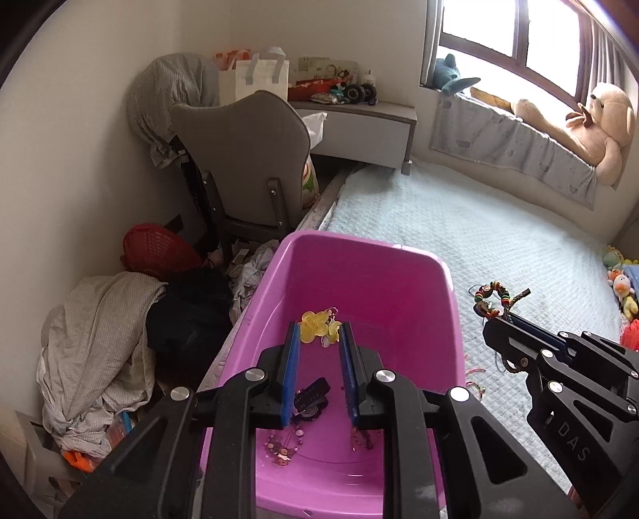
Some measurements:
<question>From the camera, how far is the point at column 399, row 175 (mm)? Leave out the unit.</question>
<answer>911</answer>
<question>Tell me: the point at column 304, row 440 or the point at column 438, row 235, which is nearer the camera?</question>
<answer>point at column 304, row 440</answer>
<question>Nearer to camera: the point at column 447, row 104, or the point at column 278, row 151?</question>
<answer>point at column 278, row 151</answer>
